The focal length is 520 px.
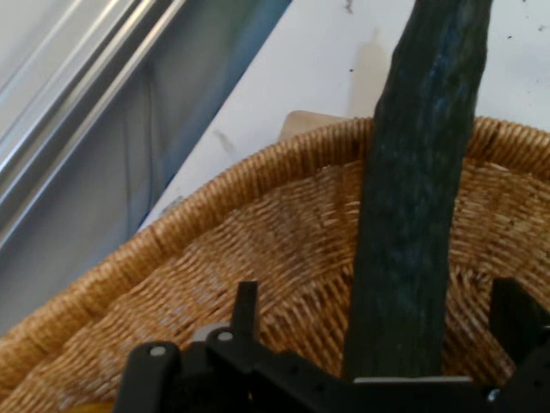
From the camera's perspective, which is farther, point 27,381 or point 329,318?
point 329,318

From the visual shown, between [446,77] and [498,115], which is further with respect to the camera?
[498,115]

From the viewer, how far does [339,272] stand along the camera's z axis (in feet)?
0.882

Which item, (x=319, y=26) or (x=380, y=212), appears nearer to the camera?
(x=380, y=212)

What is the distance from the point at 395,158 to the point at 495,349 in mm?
119

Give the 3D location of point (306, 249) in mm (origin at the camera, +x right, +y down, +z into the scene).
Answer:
(16, 22, 264)

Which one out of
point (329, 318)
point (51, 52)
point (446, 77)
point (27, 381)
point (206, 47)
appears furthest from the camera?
point (206, 47)

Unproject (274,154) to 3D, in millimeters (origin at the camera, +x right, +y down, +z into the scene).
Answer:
(0, -22, 226)

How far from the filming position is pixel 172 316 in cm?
25.5

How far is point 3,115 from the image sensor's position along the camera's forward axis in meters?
0.396

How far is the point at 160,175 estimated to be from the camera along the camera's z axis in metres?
0.701

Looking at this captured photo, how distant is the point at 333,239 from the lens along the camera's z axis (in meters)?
0.265

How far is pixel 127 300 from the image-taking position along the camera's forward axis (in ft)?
0.781

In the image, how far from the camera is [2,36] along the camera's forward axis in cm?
42.3

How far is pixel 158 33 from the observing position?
454mm

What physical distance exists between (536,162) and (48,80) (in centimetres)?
34.6

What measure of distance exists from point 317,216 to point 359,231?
0.057 metres

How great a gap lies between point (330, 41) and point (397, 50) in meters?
0.172

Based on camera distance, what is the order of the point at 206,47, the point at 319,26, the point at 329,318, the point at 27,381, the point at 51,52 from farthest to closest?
1. the point at 206,47
2. the point at 51,52
3. the point at 319,26
4. the point at 329,318
5. the point at 27,381

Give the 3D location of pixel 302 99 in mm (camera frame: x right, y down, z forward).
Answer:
(18, -71, 345)

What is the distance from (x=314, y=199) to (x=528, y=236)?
0.328 feet

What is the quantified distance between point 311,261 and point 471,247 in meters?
0.078

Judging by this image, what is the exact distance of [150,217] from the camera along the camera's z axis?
0.330 metres
